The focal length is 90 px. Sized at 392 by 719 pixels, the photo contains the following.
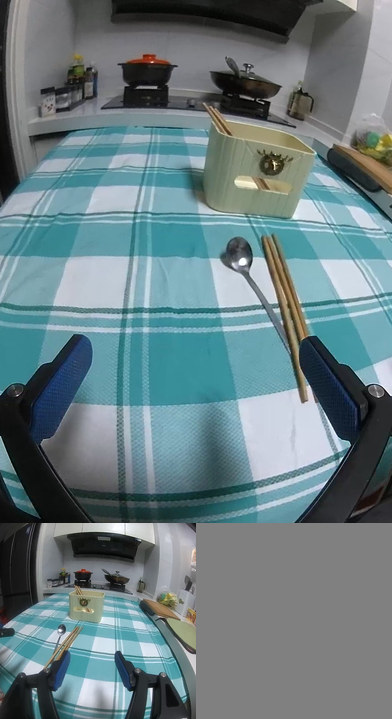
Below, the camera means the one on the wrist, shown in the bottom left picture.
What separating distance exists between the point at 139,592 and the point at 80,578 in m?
0.825

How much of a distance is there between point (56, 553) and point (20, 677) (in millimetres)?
1427

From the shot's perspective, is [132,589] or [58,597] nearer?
[58,597]

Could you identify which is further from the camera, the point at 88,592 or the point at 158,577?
the point at 158,577

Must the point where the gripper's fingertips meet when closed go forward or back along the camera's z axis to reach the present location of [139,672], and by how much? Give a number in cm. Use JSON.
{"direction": "back", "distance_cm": 5.7}

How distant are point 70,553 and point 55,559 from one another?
33.5 centimetres

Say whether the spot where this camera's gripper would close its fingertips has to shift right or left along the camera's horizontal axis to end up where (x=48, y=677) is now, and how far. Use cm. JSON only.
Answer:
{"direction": "left", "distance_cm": 3.6}

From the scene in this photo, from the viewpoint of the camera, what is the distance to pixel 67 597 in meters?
0.775

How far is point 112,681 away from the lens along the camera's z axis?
0.624 feet

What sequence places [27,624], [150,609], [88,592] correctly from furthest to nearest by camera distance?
[150,609], [88,592], [27,624]

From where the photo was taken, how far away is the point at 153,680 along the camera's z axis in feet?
0.204

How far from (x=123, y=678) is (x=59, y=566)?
148.9 centimetres

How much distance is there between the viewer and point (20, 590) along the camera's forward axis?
2.730ft

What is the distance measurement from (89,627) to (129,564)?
4.168 ft

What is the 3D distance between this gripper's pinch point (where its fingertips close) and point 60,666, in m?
0.056

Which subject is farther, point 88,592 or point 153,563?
point 153,563

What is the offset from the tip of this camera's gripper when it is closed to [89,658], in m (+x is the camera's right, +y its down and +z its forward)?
(-0.016, 0.063, 0.127)

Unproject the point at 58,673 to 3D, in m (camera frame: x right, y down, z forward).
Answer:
(-0.036, 0.048, 0.070)

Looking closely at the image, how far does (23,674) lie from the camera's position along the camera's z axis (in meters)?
0.054

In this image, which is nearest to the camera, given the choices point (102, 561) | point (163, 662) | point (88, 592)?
point (163, 662)

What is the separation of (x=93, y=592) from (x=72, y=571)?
1.080m

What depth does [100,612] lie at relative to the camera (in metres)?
0.425

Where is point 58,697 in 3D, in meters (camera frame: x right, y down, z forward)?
(-0.081, 0.162, 0.133)

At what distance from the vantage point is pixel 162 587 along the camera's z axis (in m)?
0.802

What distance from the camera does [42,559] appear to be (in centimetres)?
71.8

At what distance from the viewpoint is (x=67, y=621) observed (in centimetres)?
41.8

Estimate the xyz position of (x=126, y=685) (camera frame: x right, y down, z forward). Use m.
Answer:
(0.027, 0.058, 0.066)
